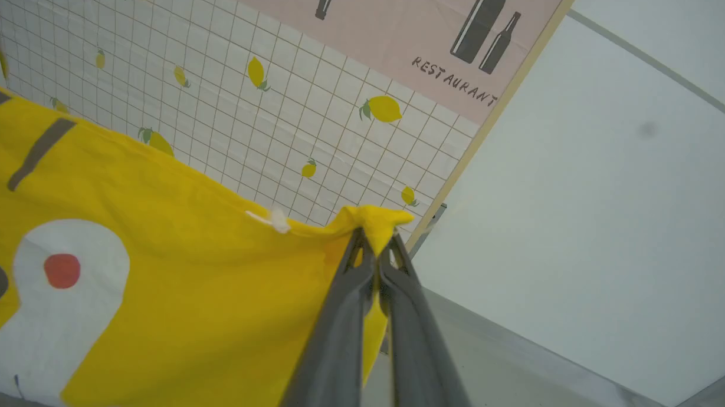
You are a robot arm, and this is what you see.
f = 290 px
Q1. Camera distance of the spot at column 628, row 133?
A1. 0.664 m

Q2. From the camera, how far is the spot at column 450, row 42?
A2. 0.522 m

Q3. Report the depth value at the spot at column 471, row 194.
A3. 0.801 m

